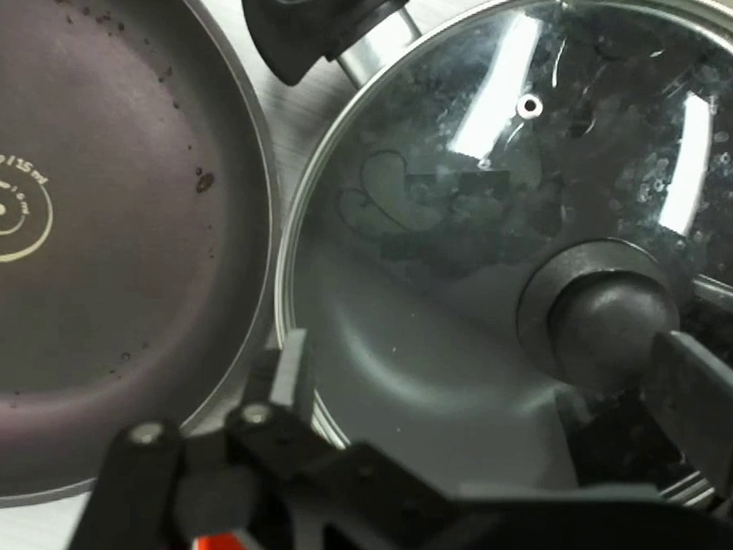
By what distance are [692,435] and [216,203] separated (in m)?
0.279

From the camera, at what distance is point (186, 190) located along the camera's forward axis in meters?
0.349

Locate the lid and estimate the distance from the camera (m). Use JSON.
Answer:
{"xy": [446, 275], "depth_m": 0.257}

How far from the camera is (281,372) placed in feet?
0.433

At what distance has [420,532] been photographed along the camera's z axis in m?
0.081

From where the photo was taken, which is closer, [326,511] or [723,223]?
[326,511]

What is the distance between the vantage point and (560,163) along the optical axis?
238 millimetres

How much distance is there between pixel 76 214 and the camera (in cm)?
34.8

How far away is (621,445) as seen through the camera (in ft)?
1.057

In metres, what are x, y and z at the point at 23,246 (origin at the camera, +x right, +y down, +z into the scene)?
(-0.197, -0.016, 0.350)

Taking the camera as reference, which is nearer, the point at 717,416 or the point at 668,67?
the point at 717,416

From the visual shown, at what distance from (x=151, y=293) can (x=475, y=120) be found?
0.221 m

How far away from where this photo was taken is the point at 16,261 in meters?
0.351

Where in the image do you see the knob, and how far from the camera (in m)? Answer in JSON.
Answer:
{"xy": [611, 326], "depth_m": 0.215}

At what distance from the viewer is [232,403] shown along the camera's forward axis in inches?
14.96

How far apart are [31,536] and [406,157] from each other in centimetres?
35.1

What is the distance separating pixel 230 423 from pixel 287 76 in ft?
0.556

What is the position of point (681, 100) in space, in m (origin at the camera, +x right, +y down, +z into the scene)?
(0.121, -0.067, 0.235)
